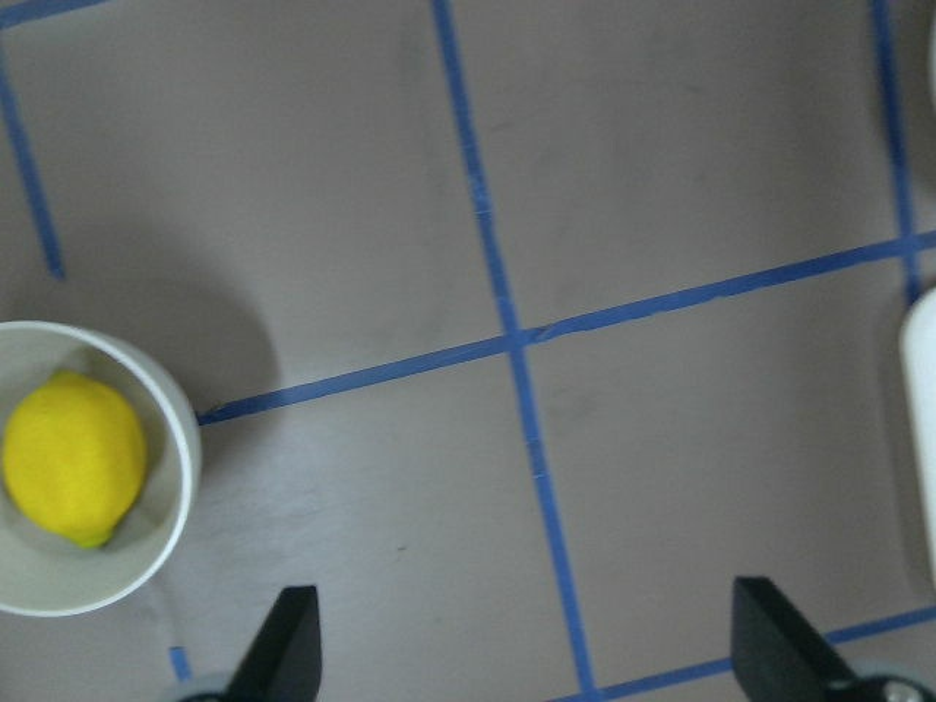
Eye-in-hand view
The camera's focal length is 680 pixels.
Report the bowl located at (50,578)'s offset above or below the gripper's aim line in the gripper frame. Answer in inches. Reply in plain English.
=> The up/down move of the end effector in its own frame that lines it up with the bowl located at (50,578) is 3.5 in down.
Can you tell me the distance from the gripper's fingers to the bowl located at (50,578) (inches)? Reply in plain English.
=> Distance from the claw tips to the bowl located at (50,578) is estimated at 12.7 in.
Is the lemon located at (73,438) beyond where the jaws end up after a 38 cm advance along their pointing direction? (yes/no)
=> no
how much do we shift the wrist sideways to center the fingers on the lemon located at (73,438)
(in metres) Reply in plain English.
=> Relative to the jaws, the side-to-side position of the lemon located at (73,438) is 0.215 m left.
